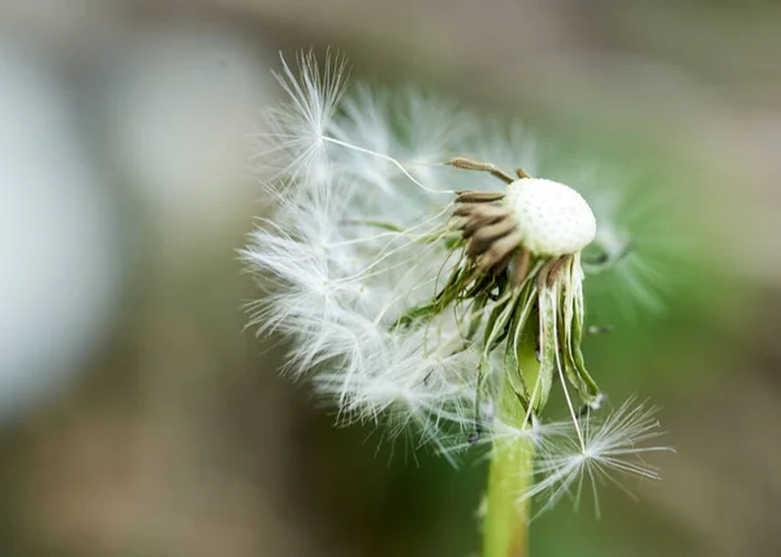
Query: From this vantage point, how far off is pixel (289, 297)? Use a full sentence.
Result: The distance from the camera to pixel (289, 297) is 11.4cm.
Query: From this vantage point, how far off is pixel (534, 225)? Use a full sentence.
Result: The distance from the camera to pixel (534, 225) is 10.0cm.
Query: From this vantage point, how far off is the white fluff seen at (395, 262)? Use a full sentence.
Result: The distance from the camera to the white fluff seen at (395, 262) is 12.3cm.
Query: From this vantage point, how far off is the green stem seen at (509, 484)? Use a full sentence.
Result: The distance from the camera to the green stem seen at (509, 484) is 10.6cm.
